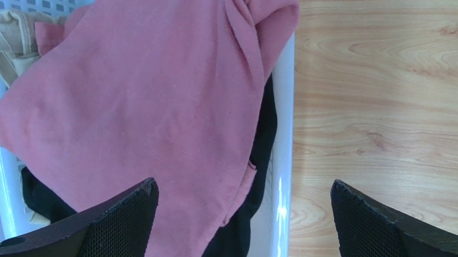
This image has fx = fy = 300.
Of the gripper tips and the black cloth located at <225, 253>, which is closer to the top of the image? The gripper tips are closer to the top edge than the black cloth located at <225, 253>.
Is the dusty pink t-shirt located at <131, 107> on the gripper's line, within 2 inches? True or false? False.
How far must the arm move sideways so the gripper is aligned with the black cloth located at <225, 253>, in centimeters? For the black cloth located at <225, 253>: 1.5 centimeters to the left.
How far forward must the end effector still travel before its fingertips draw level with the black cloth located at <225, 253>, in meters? The black cloth located at <225, 253>: 0.008 meters.
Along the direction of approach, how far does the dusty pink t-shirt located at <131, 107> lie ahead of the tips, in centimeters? That'd be 8.5 centimeters.
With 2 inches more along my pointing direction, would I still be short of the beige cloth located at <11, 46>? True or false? True.
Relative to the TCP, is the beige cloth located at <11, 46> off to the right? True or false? False.
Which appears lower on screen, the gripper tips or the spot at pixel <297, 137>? In the photo, the gripper tips appear lower than the spot at pixel <297, 137>.
